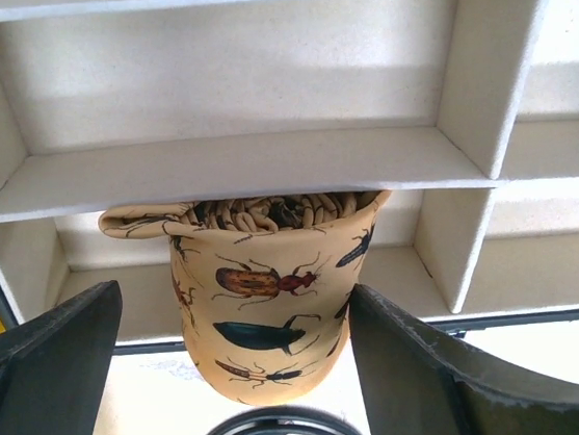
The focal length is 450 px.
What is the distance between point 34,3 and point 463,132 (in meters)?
0.14

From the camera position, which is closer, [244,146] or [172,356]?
[244,146]

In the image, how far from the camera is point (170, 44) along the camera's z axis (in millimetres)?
150

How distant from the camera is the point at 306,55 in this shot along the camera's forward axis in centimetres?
15.8

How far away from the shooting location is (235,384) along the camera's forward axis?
0.14 m

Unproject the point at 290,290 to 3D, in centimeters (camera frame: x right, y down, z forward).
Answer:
(0.0, 2.0, 12.3)

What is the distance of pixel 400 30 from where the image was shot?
0.16 m

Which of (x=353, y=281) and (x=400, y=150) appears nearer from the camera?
(x=353, y=281)

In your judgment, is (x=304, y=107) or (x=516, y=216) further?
(x=516, y=216)

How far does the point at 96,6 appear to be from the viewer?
0.10 metres

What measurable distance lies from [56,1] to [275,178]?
0.253 feet

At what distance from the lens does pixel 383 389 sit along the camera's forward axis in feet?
0.35

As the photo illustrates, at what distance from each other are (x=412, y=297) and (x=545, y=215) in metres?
0.08

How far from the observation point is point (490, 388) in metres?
0.07

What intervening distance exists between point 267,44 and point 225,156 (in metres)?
0.04

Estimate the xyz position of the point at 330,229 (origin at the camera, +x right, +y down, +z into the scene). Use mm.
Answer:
(10, 3, 118)

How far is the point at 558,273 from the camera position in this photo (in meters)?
0.20

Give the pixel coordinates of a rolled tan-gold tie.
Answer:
(267, 297)
